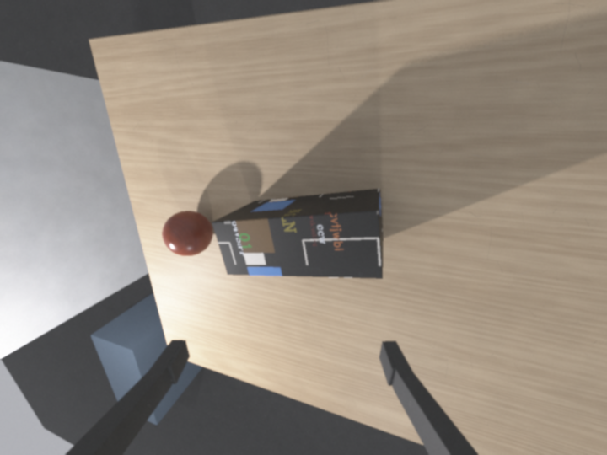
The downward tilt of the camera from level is 63°.
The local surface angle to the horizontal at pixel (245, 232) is 0°.
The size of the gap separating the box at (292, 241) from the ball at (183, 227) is 6.8 cm.
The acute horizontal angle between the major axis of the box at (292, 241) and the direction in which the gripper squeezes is 10°.
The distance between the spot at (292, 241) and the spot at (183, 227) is 17.4 cm.
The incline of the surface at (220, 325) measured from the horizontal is 0°.
